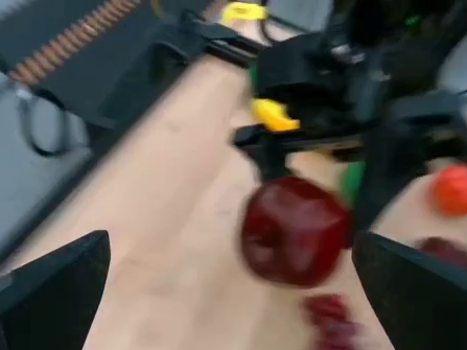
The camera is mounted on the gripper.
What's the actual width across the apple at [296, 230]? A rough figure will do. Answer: ~6 cm
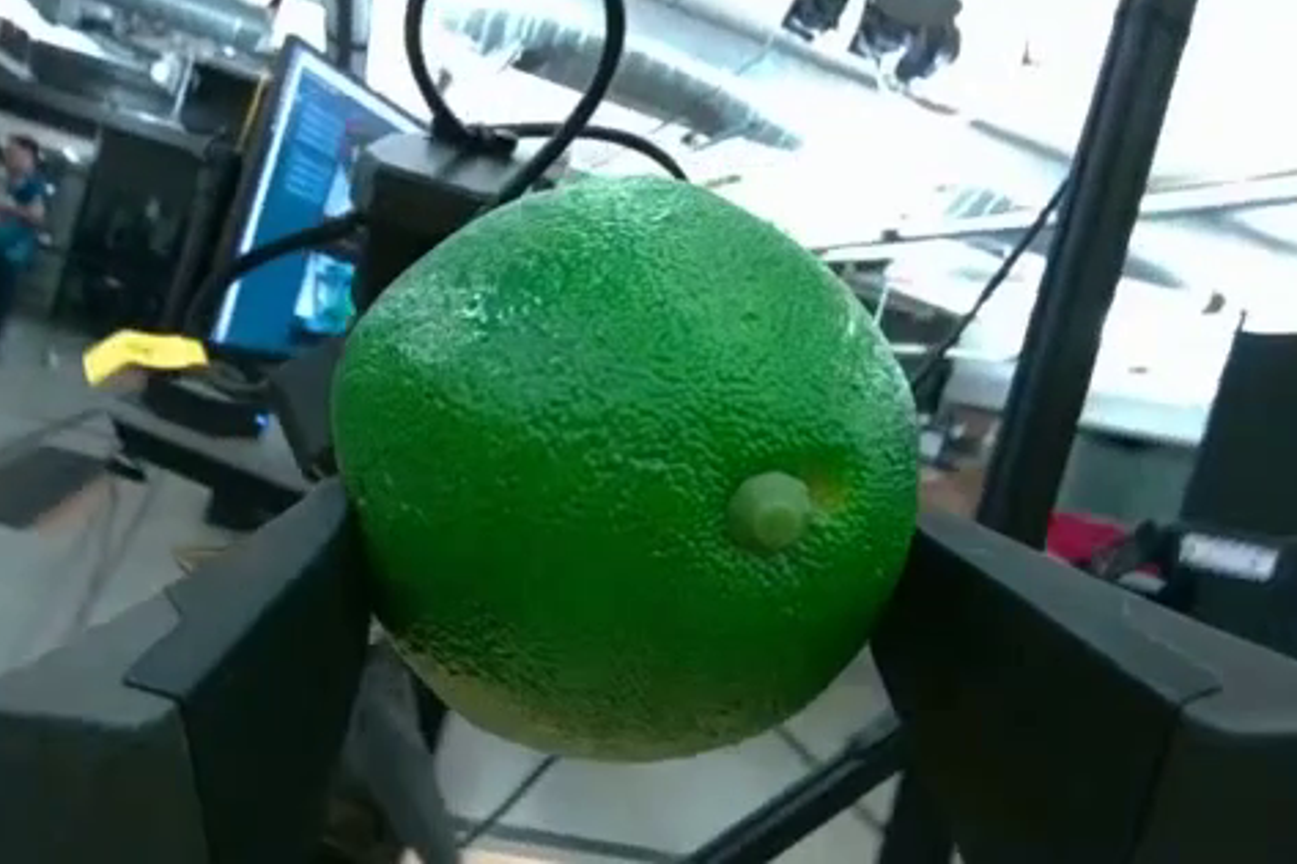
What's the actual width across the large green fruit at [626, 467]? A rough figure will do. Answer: ~6 cm
